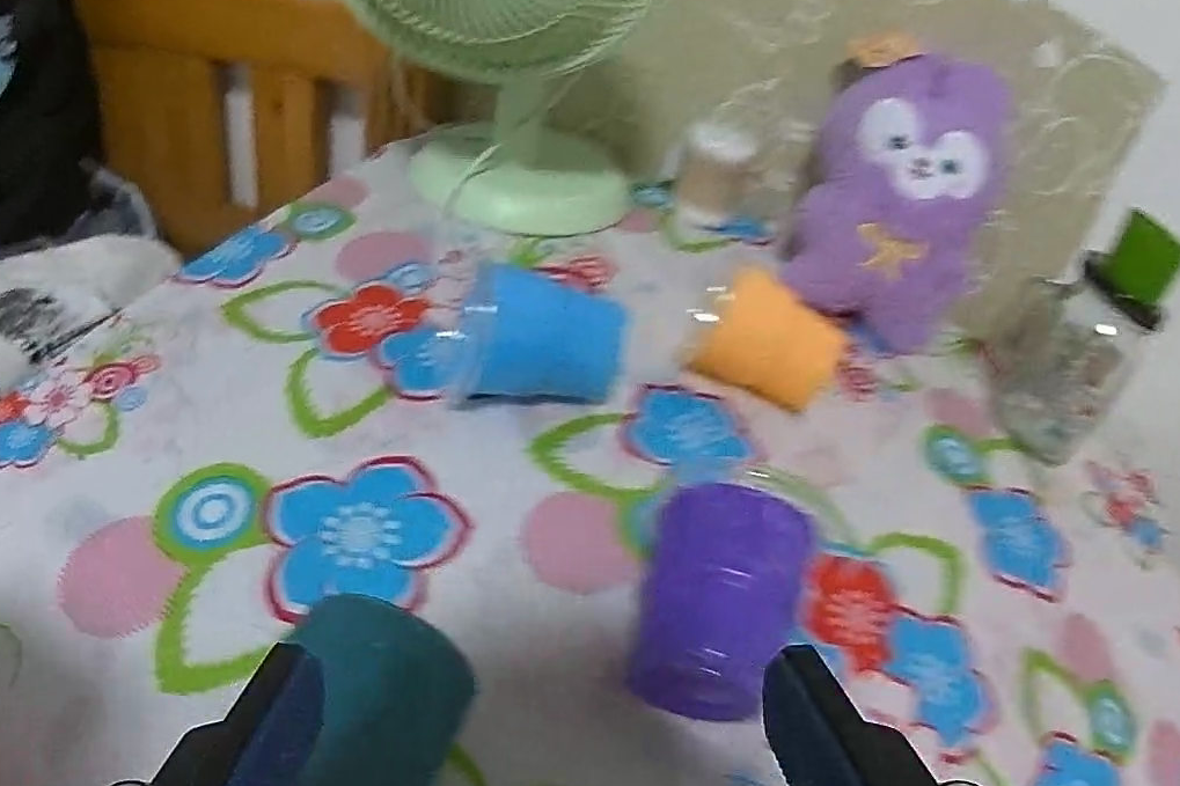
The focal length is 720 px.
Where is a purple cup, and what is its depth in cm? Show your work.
Location: (724, 578)
Endpoints: (644, 583), (794, 621)
Apparent size = sqrt((794 - 644)**2 + (621 - 583)**2) = 155 px
Physical size ~ 5.7 cm
Depth = focal length * physical size / apparent size = 720 * 5.7 / 155 = 26.5 cm
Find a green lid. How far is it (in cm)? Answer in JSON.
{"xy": [1142, 264], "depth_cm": 31.4}
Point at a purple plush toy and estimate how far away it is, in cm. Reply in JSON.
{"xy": [910, 144], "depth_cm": 39.9}
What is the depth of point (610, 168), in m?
0.54
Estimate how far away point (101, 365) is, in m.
0.33
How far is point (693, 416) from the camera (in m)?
0.38
